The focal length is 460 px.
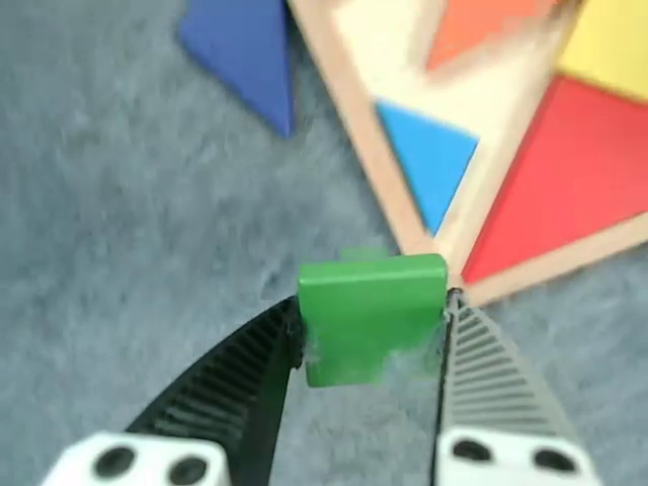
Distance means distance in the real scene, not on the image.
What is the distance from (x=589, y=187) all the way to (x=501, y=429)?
96 millimetres

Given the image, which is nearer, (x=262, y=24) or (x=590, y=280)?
(x=262, y=24)

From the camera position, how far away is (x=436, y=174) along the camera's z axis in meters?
0.146

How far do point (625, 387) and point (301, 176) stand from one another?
5.58 inches

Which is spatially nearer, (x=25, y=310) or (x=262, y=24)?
(x=262, y=24)

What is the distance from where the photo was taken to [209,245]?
17.0cm

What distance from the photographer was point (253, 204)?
16.4 cm

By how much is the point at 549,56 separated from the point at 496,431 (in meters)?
0.116

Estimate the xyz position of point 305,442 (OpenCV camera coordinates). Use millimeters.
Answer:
(-8, 82, 190)

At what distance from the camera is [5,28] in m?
0.154

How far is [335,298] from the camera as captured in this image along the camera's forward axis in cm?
12.4

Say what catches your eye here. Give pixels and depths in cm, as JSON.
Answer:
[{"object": "dark blue triangle", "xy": [243, 50], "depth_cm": 14.1}]

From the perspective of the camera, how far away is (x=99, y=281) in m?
0.179

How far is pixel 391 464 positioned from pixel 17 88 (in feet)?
0.656

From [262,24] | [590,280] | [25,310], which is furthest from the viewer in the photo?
[25,310]

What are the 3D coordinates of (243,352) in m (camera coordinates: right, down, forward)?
(-0.018, 0.025, 0.104)

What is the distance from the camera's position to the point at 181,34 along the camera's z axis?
14.2 cm

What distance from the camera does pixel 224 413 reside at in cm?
8.7
